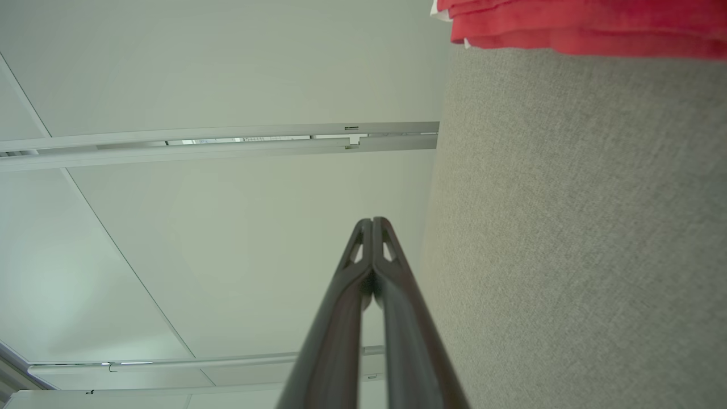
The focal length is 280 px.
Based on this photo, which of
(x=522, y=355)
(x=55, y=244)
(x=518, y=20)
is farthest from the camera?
(x=55, y=244)

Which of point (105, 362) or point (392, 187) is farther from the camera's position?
point (105, 362)

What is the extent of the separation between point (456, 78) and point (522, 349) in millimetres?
261

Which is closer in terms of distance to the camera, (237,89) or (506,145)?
(506,145)

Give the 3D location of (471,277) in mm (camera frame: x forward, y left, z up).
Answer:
(271, -104, -72)

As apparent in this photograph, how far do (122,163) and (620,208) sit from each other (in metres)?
0.85

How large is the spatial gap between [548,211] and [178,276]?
979 millimetres

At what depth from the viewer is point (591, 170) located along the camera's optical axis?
139mm

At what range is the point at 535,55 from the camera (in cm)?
17.4

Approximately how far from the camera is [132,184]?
2.174 ft

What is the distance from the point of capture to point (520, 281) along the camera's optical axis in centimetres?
19.7

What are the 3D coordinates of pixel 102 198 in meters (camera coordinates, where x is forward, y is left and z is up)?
(0.675, 0.650, 0.013)

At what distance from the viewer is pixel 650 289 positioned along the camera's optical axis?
0.11 metres

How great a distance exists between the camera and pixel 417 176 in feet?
2.41

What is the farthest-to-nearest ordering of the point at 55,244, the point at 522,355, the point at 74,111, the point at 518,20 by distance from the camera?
the point at 55,244
the point at 74,111
the point at 522,355
the point at 518,20

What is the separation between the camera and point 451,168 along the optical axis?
1.046ft

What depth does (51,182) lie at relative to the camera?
637mm

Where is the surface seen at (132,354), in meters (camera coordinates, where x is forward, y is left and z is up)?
(1.061, 0.908, -0.594)

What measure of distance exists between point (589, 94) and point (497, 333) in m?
0.18

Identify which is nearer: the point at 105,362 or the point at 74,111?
the point at 74,111

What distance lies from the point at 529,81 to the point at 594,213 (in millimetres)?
96

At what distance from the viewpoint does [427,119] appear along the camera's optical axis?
26.22 inches

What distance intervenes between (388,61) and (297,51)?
189 mm
